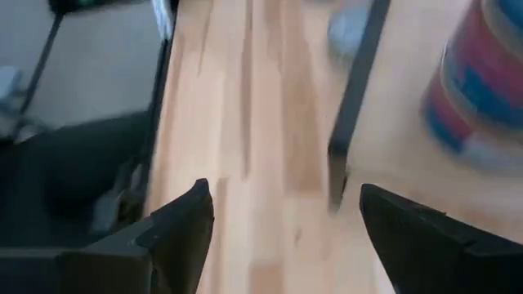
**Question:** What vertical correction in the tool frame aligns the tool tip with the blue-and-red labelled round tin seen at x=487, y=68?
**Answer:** up 4.8 centimeters

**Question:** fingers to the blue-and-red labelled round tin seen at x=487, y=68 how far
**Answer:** approx. 10.1 centimeters

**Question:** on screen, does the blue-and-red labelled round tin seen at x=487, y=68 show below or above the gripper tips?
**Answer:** above

